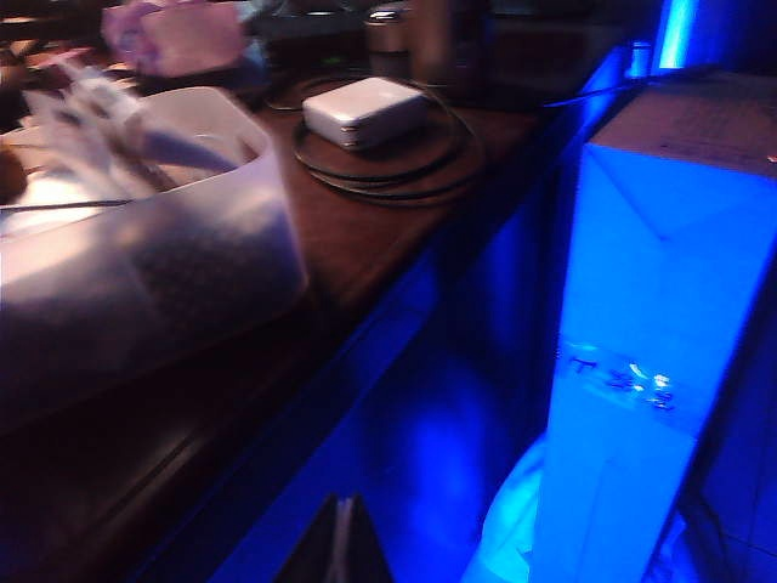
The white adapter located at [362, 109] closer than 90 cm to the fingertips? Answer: yes
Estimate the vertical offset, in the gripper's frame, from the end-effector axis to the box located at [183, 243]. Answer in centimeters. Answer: 3.0 cm down
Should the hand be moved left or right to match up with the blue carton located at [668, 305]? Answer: right
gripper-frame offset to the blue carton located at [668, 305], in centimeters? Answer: 18.3 cm to the right, 11.8 cm down and 24.7 cm forward
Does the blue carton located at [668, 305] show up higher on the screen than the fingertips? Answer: yes
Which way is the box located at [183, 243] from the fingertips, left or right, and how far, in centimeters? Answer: 8.9 cm to the left
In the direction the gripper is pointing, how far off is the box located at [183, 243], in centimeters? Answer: 15.7 cm
